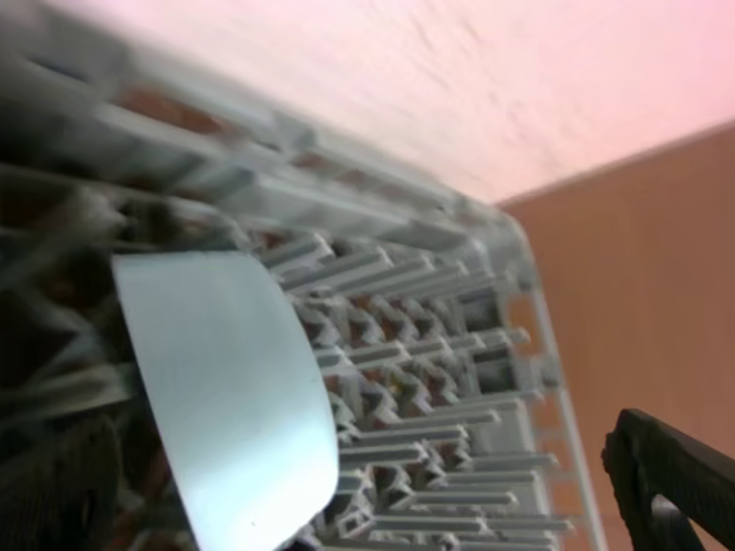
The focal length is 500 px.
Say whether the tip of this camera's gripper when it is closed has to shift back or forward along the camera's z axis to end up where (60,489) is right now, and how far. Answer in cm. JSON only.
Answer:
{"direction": "back", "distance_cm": 1.9}

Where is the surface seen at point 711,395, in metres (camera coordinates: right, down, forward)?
(0.365, 0.128, 0.534)

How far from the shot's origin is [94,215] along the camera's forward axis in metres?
0.225

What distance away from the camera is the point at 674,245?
0.565 meters

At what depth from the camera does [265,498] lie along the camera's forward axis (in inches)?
5.58

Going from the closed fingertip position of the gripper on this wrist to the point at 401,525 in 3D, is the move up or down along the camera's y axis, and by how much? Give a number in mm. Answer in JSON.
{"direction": "down", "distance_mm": 129}

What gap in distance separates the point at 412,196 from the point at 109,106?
0.696 feet

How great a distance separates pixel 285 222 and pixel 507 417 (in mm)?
297

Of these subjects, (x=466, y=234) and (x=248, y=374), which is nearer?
(x=248, y=374)

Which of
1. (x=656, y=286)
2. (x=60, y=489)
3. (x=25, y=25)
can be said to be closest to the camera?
(x=60, y=489)

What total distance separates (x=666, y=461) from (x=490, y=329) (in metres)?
0.432

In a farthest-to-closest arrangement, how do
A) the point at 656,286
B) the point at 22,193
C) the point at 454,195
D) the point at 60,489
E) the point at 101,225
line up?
1. the point at 656,286
2. the point at 454,195
3. the point at 101,225
4. the point at 22,193
5. the point at 60,489

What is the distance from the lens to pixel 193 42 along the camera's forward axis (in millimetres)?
293

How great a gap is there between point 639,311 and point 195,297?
1.866 feet

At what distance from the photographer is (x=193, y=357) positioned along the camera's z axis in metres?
0.135

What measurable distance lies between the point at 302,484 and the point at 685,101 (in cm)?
53.7

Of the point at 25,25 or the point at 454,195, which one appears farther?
the point at 454,195

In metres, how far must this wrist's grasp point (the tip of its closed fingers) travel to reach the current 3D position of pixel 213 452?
0.055

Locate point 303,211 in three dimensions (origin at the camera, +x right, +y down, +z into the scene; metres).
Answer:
(-0.040, -0.040, 0.312)

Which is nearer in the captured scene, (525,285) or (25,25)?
(25,25)

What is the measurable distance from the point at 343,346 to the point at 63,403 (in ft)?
0.596

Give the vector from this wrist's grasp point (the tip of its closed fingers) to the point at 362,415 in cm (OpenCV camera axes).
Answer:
(-0.1, 6.2, 24.8)

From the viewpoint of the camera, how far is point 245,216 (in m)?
0.295

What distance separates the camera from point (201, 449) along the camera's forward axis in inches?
5.11

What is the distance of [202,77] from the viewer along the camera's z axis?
19.0 centimetres

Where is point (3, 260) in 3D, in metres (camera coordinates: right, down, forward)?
(-0.145, -0.006, 0.192)

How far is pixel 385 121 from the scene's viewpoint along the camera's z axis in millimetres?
426
